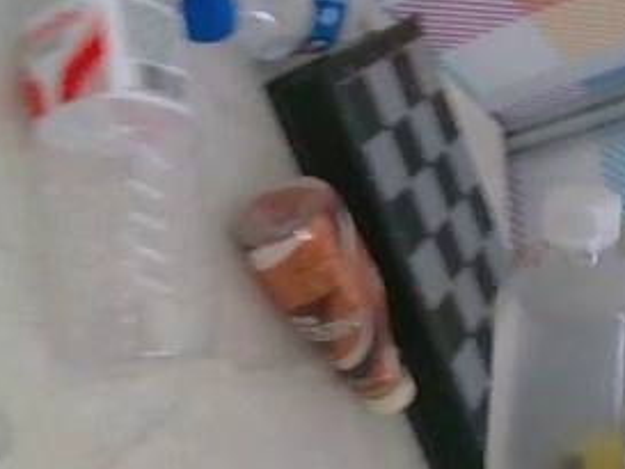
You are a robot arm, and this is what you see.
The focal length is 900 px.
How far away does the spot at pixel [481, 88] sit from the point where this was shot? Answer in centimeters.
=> 90.5 centimeters.
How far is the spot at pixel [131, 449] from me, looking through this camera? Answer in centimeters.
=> 40.5 centimeters.
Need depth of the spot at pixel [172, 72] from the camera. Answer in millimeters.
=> 398 millimeters.
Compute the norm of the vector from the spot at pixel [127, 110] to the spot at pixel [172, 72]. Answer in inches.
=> 1.3 inches.
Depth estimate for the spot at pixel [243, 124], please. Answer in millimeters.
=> 544 millimeters.
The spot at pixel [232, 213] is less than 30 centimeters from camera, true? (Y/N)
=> N.
